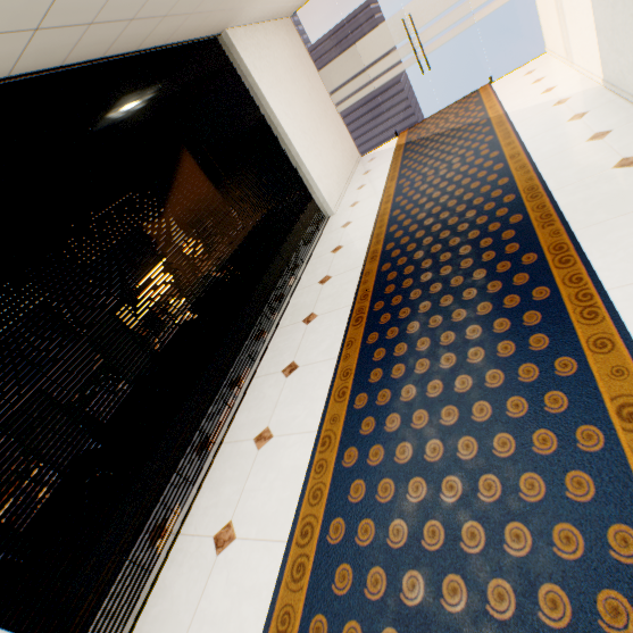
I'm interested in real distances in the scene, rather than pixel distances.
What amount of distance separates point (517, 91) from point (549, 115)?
5.86 feet

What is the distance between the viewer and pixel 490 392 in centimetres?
213

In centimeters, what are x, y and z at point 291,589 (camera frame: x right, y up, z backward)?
(-13, -143, -189)

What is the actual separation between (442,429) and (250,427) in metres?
1.68

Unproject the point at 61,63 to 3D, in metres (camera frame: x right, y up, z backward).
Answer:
(-2.01, 2.00, -2.86)

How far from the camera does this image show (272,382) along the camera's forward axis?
348 centimetres

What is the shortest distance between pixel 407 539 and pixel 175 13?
466 cm

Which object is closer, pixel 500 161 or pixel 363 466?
pixel 363 466

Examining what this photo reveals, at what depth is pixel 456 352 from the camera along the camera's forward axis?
2.50m

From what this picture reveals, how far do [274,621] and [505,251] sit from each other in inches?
117

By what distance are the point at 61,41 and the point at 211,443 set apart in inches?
130

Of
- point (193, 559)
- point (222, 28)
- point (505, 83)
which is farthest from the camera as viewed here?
point (505, 83)

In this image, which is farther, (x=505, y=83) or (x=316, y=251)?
(x=505, y=83)

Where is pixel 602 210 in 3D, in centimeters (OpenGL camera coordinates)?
(215, 79, -278)

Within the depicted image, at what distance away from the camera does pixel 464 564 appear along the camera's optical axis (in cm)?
157

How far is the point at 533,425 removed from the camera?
1.86m

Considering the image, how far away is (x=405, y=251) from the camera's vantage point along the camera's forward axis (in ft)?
13.0

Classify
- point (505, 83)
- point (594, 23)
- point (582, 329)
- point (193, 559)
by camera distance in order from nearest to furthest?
point (582, 329) → point (193, 559) → point (594, 23) → point (505, 83)

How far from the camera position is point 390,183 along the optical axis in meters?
5.96

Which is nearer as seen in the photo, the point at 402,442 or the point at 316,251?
the point at 402,442

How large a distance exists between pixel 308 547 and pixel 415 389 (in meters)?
1.15

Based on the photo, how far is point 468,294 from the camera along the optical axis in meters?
2.87

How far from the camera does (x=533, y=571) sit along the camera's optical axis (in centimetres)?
144
